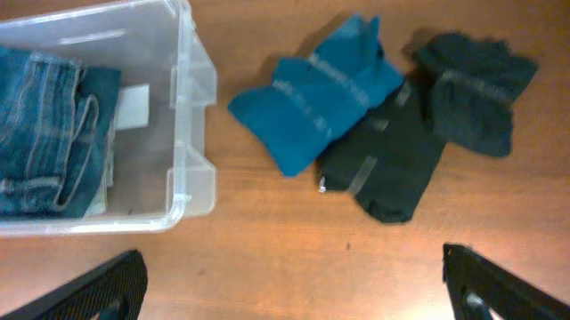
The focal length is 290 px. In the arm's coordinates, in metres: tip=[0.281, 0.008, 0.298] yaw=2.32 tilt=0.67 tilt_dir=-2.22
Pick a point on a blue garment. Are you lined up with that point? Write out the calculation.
Blue garment: at (299, 112)
Where the gripper would land if lowered vertically: (314, 235)
Gap right in the image ≈ -0.012 m
Gap up in the image ≈ 0.147 m
Image right, in the arm's axes = (cos(yaw), sin(yaw)) = (cos(2.32), sin(2.32)) = (-0.681, 0.732)
Image up, in the arm's axes = (-sin(yaw), cos(yaw)) = (-0.732, -0.681)
Move = gap right × image right + gap up × image up = -0.012 × (-0.681, 0.732) + 0.147 × (-0.732, -0.681) = (-0.099, -0.109) m
Target = tip + move = (0.281, 0.008) + (-0.099, -0.109) = (0.182, -0.101) m
Length of the move = √((-0.099)² + (-0.109)²) = 0.147 m
Lined up (within 0.02 m)? 0.147 ≥ 0.02, so no
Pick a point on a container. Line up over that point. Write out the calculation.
Container: at (131, 36)
Where the gripper would land if lowered vertically: (314, 235)
Gap right in the image ≈ -0.242 m
Gap up in the image ≈ 0.266 m
Image right, in the arm's axes = (cos(yaw), sin(yaw)) = (cos(2.32), sin(2.32)) = (-0.681, 0.732)
Image up, in the arm's axes = (-sin(yaw), cos(yaw)) = (-0.732, -0.681)
Move = gap right × image right + gap up × image up = -0.242 × (-0.681, 0.732) + 0.266 × (-0.732, -0.681) = (-0.030, -0.358) m
Target = tip + move = (0.281, 0.008) + (-0.030, -0.358) = (0.251, -0.350) m
Length of the move = √((-0.030)² + (-0.358)²) = 0.359 m
Lined up before the move (within 0.02 m)? 0.359 ≥ 0.02, so no
